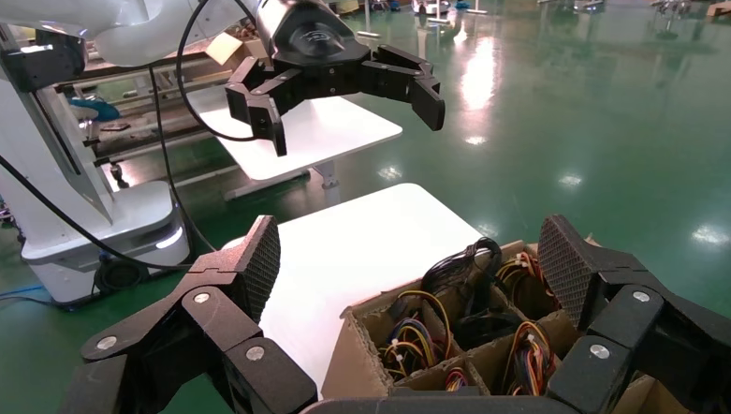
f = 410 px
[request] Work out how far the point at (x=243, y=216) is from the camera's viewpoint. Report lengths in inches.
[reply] around 88.2 inches
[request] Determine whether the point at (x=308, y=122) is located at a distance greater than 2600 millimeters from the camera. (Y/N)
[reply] N
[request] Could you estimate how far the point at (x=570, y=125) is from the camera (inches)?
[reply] around 112.9 inches
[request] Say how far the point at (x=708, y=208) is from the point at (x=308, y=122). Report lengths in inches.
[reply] around 79.5 inches
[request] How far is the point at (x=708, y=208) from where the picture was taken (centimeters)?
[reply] around 197.5 centimeters
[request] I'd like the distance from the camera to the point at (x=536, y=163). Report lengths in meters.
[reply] around 2.474 meters
